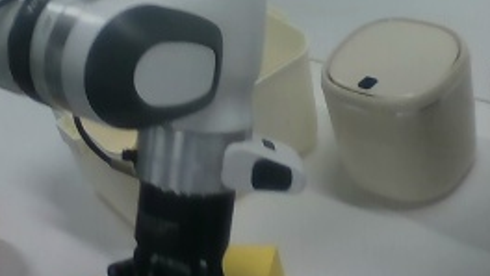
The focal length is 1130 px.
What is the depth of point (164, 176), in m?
0.827
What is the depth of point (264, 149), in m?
0.846
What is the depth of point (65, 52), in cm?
74.9
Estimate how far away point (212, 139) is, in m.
0.820
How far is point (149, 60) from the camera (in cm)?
74.3
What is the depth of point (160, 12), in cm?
76.0
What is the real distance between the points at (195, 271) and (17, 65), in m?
0.210
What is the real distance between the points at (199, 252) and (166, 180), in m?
0.063
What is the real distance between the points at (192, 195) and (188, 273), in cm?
6.5
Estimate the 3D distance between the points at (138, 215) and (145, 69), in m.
0.165
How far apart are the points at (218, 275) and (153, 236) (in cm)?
6.1
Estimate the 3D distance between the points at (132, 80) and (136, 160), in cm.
12.9
